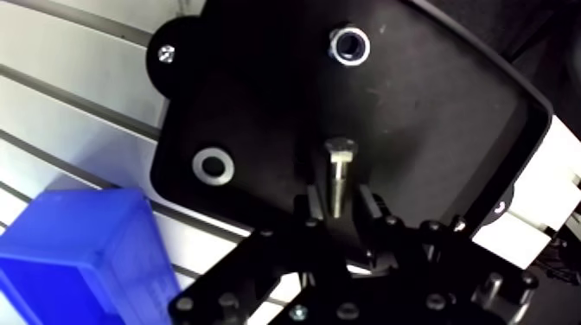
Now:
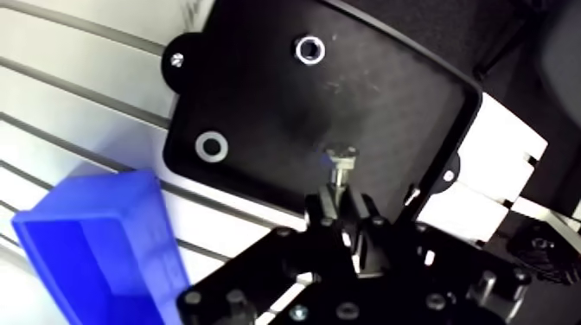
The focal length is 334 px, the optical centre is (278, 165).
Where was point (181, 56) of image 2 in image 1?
[171, 49]
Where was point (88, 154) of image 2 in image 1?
[66, 166]
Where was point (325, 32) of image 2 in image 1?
[371, 22]
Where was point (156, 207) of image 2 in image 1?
[145, 236]
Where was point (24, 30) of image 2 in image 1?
out of view
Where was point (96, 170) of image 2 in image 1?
[77, 185]
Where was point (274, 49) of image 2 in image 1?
[299, 42]
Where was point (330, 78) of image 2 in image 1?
[372, 84]
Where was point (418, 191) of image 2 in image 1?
[463, 224]
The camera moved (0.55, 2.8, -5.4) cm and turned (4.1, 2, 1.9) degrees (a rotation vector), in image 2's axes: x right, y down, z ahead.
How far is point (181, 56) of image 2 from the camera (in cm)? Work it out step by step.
Match in image 1: (171, 49)
Lens distortion: too large to triangulate
Depth by eye ≈ 20.2 cm
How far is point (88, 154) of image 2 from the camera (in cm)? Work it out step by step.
Match in image 1: (66, 166)
Lens distortion: too large to triangulate
Depth by eye ≈ 24.0 cm
